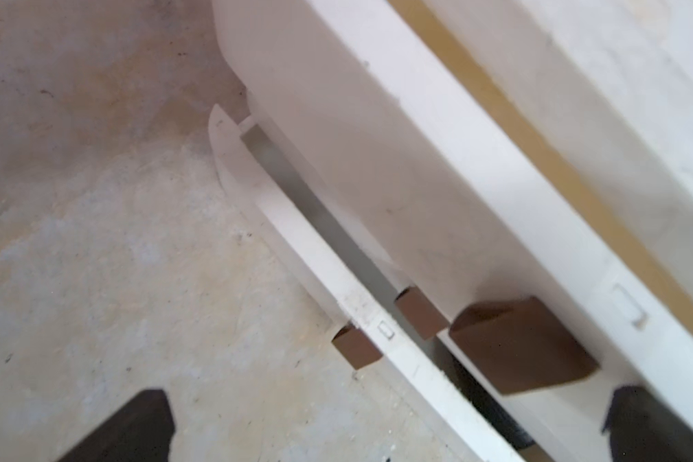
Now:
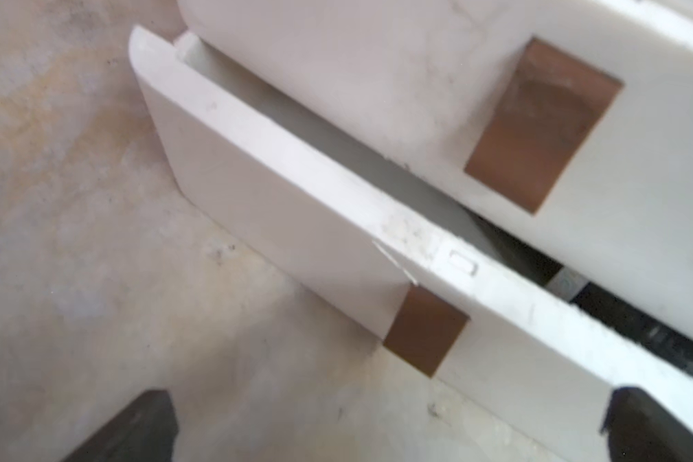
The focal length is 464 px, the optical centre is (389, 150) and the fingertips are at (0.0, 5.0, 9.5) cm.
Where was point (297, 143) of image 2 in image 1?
[306, 226]
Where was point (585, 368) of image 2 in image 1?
[434, 408]
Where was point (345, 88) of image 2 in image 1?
[343, 212]
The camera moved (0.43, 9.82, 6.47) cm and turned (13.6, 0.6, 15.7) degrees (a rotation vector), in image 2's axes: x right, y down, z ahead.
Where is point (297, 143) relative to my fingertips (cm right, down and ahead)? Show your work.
Same point in image 1: (306, 226)
Lens distortion: small
Corrected for the turn = (306, 226) rotated by (-13.6, -0.6, -15.7) degrees = (336, 368)
Parallax in y = 368 - 143 = 225 px
Pixels from centre = 368 - 150 = 218 px
Depth = (focal length * move down - pixels from centre * move ahead) / parallax = (464 * 9.82 - 218 * 6.47) / 225 = (4556.48 - 1410.46) / 225 = 3146.02 / 225 = 14.0 cm
Right of the camera = (x - centre x) * depth / focal length = (297 - 389) * 14.0 / 464 = -2.8 cm
Down from the camera = (y - centre y) * depth / focal length = (143 - 150) * 14.0 / 464 = -0.2 cm
Offset = (right, down, depth) - fingertips = (-2.8, -0.2, 14.0) - (0.0, 5.0, 9.5) = (-2.8, -5.2, 4.5) cm
Is that point where the fingertips would close? no
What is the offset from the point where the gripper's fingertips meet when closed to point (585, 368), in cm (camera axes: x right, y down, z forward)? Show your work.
Same point in image 1: (434, 408)
Lens distortion: small, but non-square pixels can throw off triangulation
Depth ~ 12.4 cm
Right of the camera ~ 5.3 cm
Down from the camera ~ 5.5 cm
Offset = (right, down, depth) - fingertips = (5.3, 5.5, 12.4) - (0.0, 5.0, 9.5) = (5.3, 0.5, 2.9) cm
Is that point where the fingertips would close? no
